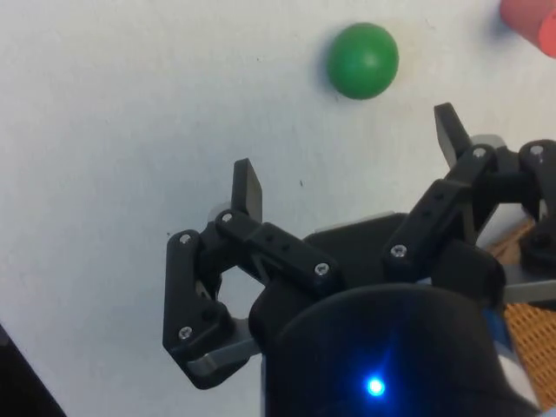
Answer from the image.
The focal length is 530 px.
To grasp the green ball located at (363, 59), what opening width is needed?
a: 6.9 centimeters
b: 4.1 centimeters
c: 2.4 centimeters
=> b
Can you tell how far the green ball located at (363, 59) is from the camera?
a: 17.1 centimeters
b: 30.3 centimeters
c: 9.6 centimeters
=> b
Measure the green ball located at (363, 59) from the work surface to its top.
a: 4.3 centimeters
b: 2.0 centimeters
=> a
